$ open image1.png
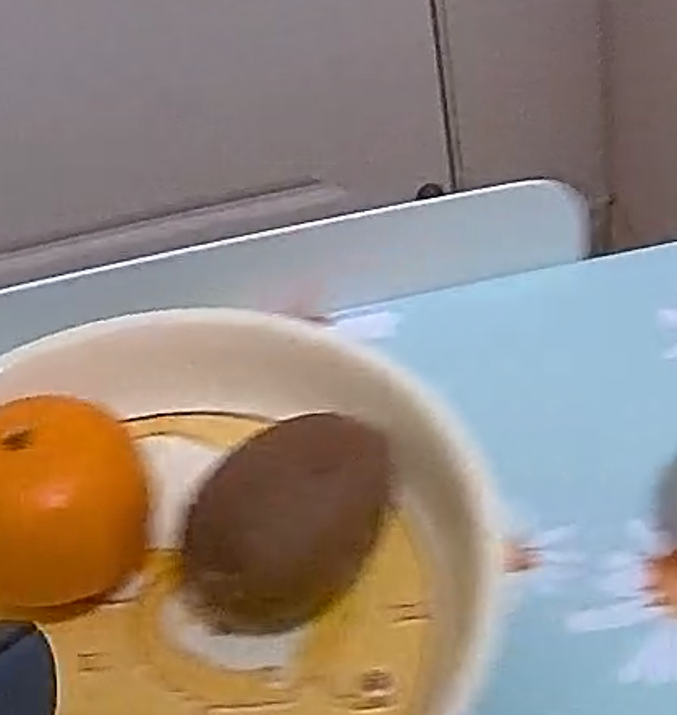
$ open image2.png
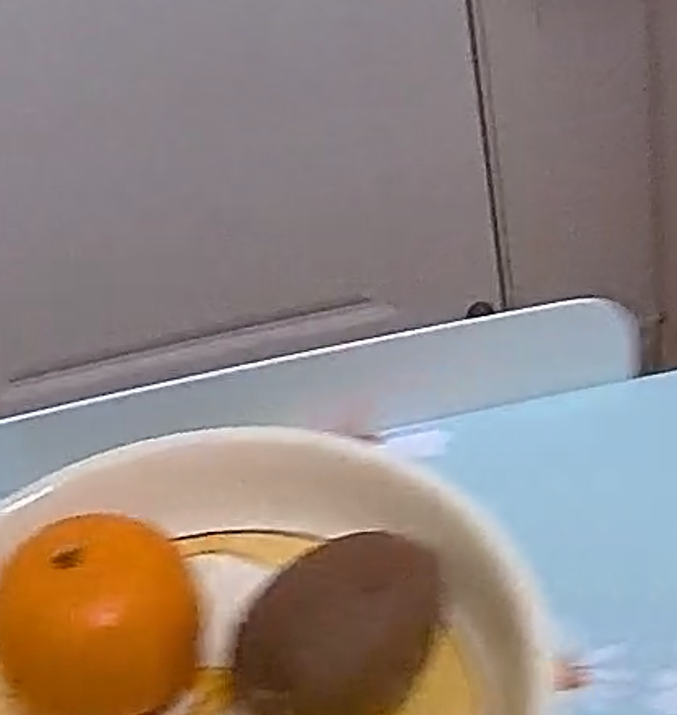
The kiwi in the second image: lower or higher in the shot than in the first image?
Lower.
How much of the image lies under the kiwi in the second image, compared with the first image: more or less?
Less.
